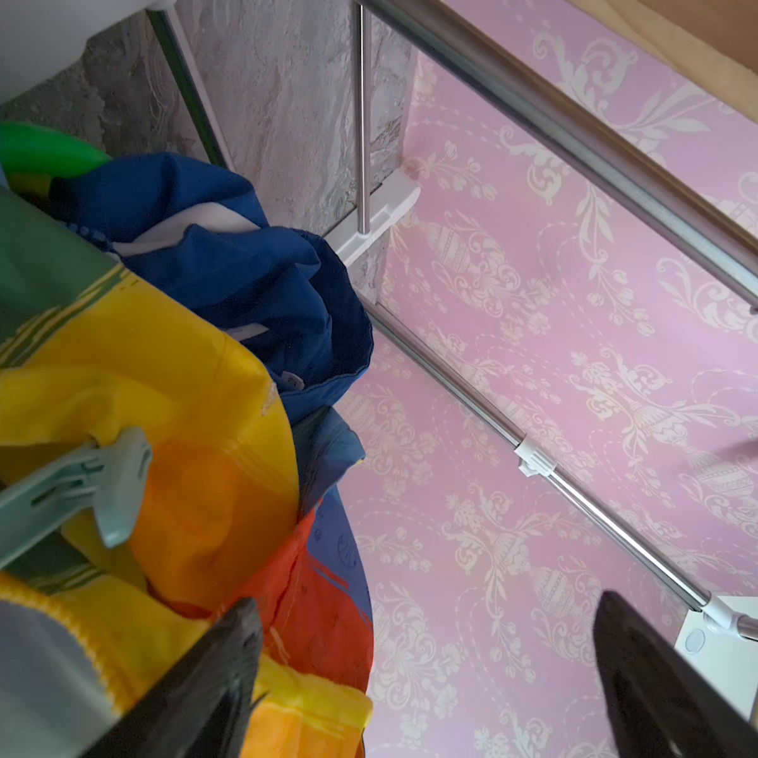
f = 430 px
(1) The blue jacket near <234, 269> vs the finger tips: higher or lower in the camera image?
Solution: Higher
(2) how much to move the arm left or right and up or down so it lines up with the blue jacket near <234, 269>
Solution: Left: 11.1 cm, up: 2.8 cm
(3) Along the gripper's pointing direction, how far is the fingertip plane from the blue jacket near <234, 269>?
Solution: 17.8 cm
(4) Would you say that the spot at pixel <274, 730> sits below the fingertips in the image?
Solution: Yes
